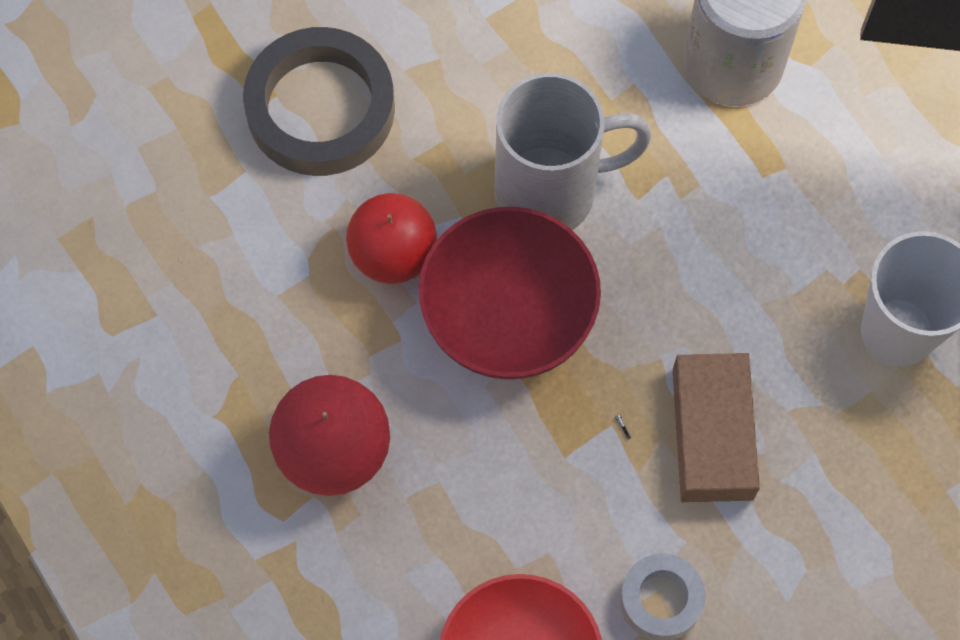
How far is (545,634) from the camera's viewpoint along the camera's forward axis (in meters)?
1.25

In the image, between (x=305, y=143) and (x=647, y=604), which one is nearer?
(x=647, y=604)

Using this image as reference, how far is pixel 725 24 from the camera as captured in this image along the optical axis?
128.7cm

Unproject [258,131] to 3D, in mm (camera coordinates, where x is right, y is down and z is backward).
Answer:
(-156, -133, -1351)

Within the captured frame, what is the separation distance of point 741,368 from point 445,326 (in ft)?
0.66

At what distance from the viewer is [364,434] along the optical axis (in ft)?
4.04

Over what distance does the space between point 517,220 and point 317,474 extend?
22.7cm

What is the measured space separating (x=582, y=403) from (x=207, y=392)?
0.840 feet

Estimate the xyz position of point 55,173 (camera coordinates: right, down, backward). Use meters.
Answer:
(-0.302, -0.104, -1.366)

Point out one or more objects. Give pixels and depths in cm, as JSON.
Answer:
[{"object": "cup", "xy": [913, 297], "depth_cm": 132.2}]

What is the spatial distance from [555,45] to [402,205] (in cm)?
19.4

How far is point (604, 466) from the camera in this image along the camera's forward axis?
1292 millimetres

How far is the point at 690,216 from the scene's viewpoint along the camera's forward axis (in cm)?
135.6

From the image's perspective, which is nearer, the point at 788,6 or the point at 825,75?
the point at 788,6

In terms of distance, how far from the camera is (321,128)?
1.38 metres

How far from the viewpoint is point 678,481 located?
1.29 m

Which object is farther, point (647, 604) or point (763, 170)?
point (763, 170)

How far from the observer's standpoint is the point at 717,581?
126.5cm
